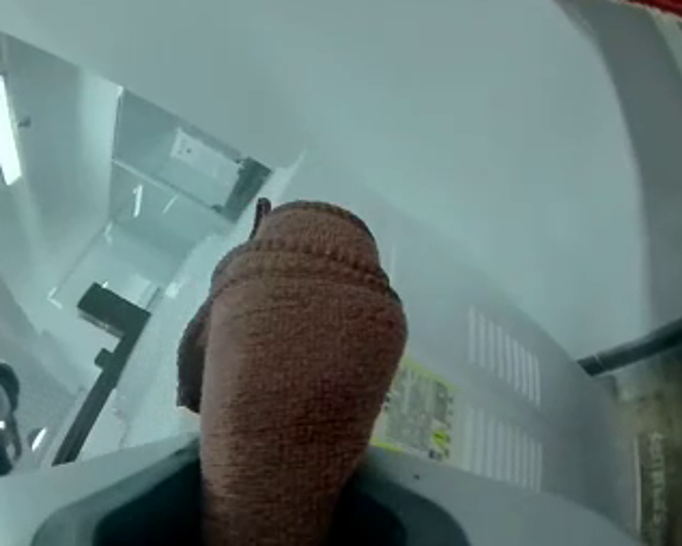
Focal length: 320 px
Prompt: Report the depth value at the brown-red cloth @ (287, 366).
Response: 0.069 m.

Prompt: Report the depth value at the spot at pixel (435, 385).
Response: 0.205 m.

Prompt: Report the depth value at the label @ (424, 415).
Response: 0.187 m.

Prompt: Report the depth value at the spot at pixel (44, 284).
Response: 2.871 m.

Prompt: Report the depth value at the spot at pixel (502, 97).
Response: 0.332 m.

Prompt: Report the depth value at the spot at pixel (35, 196).
Response: 2.618 m.

Prompt: What's the range from the camera to the spot at pixel (424, 196)?
Response: 0.450 m.

